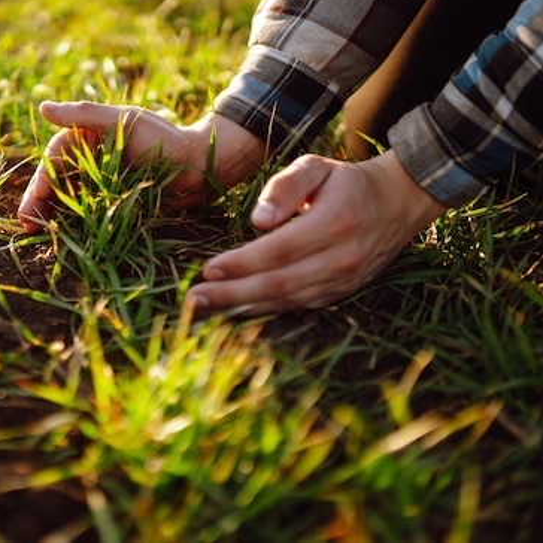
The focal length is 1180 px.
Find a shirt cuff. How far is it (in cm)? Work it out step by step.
Location: (279, 100)
Edges: (230, 84), (331, 117)
Size in the image = sqrt((331 - 230)^2 + (117 - 84)^2) = 106 px
True size ≈ 9.5 cm
Depth = focal length * true size / size in the image = 1180 * 9.5 / 106 = 105.8 cm
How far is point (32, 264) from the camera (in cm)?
99.5
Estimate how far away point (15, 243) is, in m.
1.007
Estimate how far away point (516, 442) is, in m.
0.820
